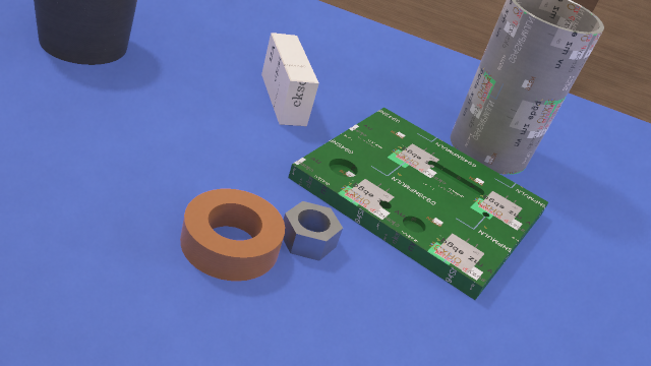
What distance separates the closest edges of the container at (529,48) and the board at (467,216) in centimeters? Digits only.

1.3

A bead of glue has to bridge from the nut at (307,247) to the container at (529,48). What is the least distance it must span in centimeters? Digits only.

16.6

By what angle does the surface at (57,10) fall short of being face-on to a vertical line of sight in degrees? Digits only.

85

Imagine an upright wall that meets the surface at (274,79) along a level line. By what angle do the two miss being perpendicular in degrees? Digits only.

90

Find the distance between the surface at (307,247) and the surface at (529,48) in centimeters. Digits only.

22.0

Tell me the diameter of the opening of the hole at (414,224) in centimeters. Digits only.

1.6

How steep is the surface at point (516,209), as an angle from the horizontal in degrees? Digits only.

0

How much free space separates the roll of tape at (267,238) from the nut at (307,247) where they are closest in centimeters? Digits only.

0.5

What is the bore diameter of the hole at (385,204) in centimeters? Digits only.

0.8

